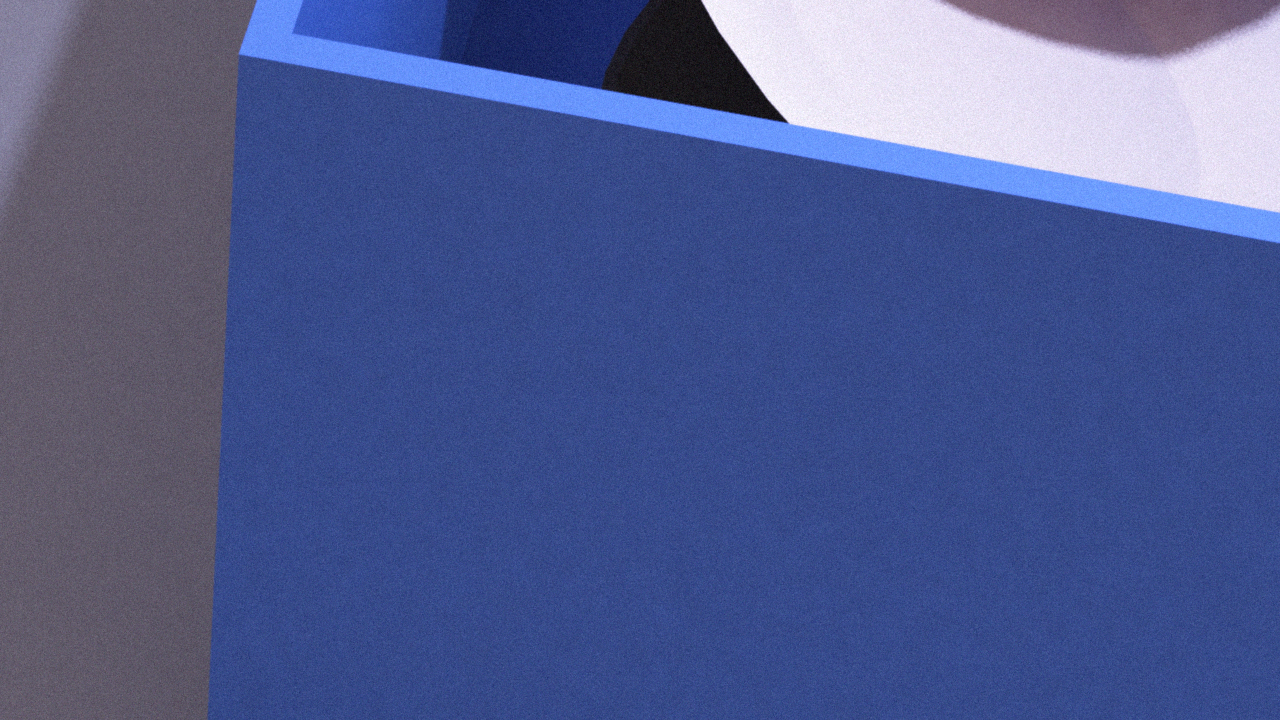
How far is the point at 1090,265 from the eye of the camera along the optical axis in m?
0.64

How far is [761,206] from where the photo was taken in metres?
0.64

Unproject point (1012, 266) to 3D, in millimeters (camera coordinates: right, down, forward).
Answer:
(61, -15, 639)

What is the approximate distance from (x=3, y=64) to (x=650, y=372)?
13.00 inches

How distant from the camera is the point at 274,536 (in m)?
0.71

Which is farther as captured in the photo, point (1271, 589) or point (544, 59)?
point (544, 59)

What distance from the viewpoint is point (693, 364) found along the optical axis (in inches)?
26.21

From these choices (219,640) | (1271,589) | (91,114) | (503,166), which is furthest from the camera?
(91,114)

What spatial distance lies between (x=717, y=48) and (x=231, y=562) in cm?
21.8

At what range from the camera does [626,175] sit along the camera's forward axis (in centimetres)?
63.8

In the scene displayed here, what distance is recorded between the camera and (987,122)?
796 millimetres

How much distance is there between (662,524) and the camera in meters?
0.69

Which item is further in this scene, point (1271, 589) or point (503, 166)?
point (1271, 589)

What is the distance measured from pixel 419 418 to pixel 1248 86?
24.8 centimetres

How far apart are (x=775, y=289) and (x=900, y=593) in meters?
0.08

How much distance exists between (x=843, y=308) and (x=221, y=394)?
0.26 meters

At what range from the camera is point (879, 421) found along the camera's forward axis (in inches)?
26.33

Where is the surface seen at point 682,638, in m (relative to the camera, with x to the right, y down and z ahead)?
(0.008, 0.051, 0.716)

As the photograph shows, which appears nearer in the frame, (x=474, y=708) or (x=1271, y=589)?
(x=1271, y=589)

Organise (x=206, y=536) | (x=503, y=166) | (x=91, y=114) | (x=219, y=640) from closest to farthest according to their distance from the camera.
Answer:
1. (x=503, y=166)
2. (x=219, y=640)
3. (x=206, y=536)
4. (x=91, y=114)

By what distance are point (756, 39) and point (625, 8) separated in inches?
9.43

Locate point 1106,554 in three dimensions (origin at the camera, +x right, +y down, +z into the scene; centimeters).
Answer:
(8.2, 3.4, 68.3)

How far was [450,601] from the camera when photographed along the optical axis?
2.355 ft
